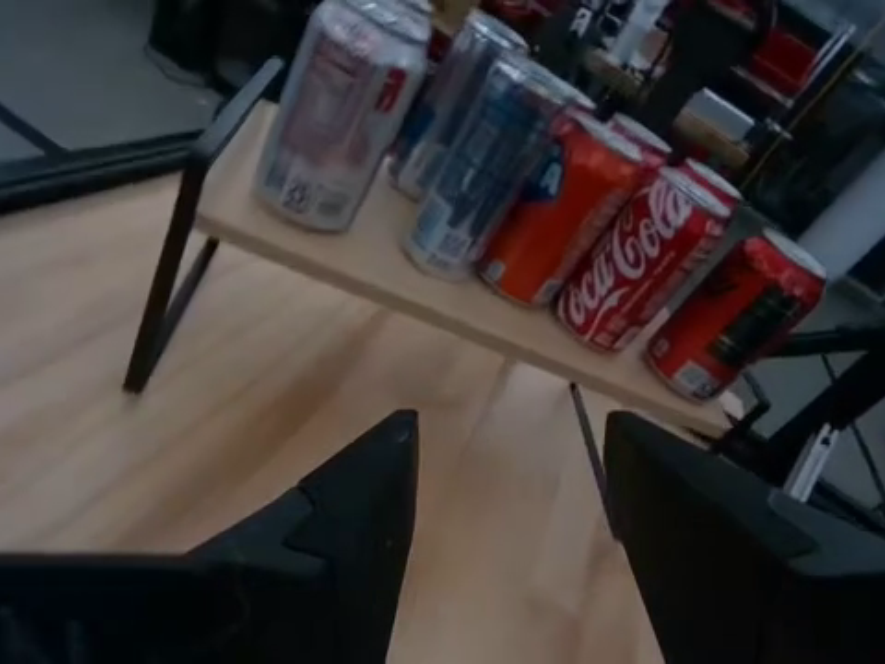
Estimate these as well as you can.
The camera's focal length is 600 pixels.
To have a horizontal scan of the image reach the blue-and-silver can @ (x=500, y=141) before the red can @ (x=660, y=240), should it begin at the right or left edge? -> left
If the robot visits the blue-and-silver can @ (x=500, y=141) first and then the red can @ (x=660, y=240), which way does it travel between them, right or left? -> right
